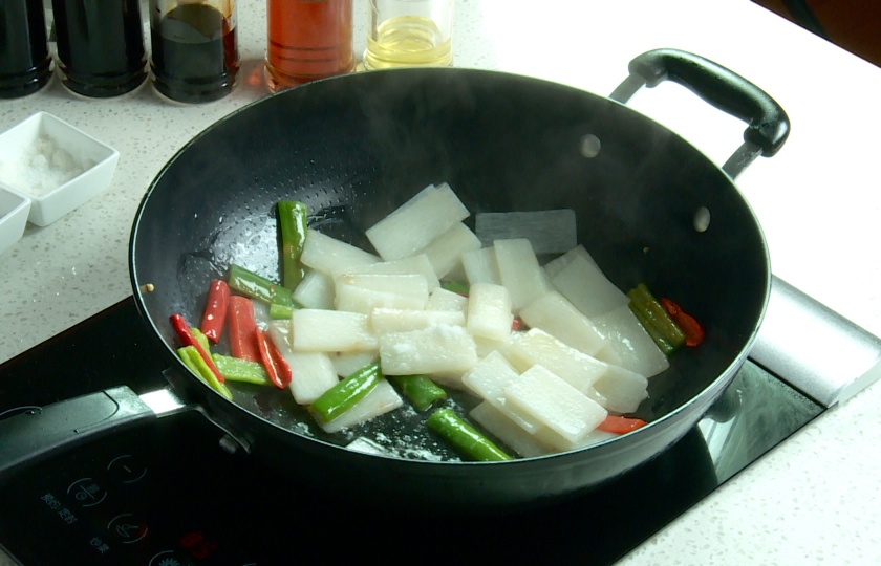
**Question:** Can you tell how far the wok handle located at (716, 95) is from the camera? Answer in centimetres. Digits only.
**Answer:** 73.3

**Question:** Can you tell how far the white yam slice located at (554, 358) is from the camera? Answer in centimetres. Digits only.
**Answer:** 68.9

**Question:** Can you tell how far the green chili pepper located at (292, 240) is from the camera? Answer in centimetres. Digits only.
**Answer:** 74.9

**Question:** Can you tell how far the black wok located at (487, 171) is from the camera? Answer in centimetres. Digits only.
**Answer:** 79.5

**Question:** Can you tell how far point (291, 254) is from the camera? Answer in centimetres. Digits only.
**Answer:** 74.8

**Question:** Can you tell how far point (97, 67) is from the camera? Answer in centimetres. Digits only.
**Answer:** 81.1

